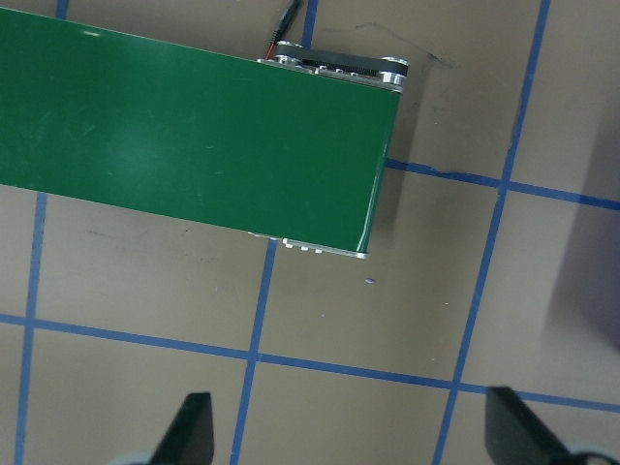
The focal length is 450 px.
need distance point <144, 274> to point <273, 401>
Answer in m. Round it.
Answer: Straight line: 0.21 meters.
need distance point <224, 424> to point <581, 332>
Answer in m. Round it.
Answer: Straight line: 0.43 meters.
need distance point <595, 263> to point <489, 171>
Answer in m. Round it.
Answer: Straight line: 0.17 meters.
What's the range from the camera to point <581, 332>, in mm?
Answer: About 525 millimeters.
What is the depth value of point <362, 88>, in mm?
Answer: It's 399 millimeters away.
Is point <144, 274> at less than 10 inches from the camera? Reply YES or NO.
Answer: NO
